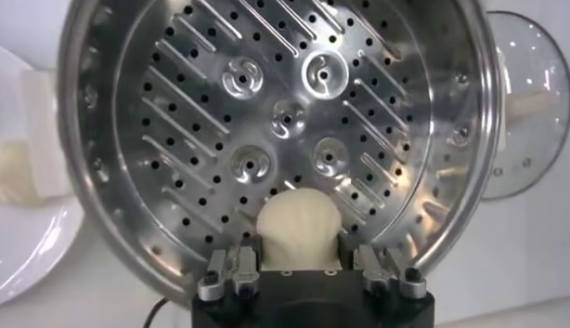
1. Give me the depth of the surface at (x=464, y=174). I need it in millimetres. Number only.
243
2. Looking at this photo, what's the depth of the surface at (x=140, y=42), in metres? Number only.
0.241
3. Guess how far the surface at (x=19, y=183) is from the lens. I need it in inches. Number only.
14.1
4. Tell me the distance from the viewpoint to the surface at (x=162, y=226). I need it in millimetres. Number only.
257
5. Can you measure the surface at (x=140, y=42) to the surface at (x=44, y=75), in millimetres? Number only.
73
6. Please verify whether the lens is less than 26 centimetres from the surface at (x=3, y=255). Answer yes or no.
No.
